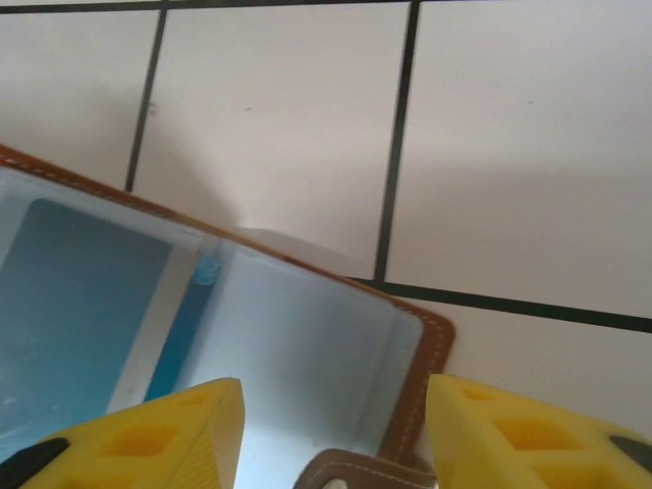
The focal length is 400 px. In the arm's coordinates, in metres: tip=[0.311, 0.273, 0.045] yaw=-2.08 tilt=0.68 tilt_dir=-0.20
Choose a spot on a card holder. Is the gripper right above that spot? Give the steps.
Card holder: pixel (297, 354)
Spot straight below the gripper: (358, 378)
Offset right in the picture: about -0.018 m
Offset up in the picture: about 0.007 m
Picture right, in the arm's axes = (cos(yaw), sin(yaw)) = (cos(-2.08), sin(-2.08)) = (-0.487, -0.873)
Picture up, in the arm's axes = (-sin(yaw), cos(yaw)) = (0.873, -0.487)
Move = offset right * picture right + offset up * picture up = -0.018 * (-0.487, -0.873) + 0.007 * (0.873, -0.487) = (0.015, 0.012) m
Target = tip + move = (0.311, 0.273) + (0.015, 0.012) = (0.326, 0.285) m
Length of the move = sqrt(0.015^2 + 0.012^2) = 0.019 m
Lined up (within 0.02 m)? 0.019 < 0.02, so yes
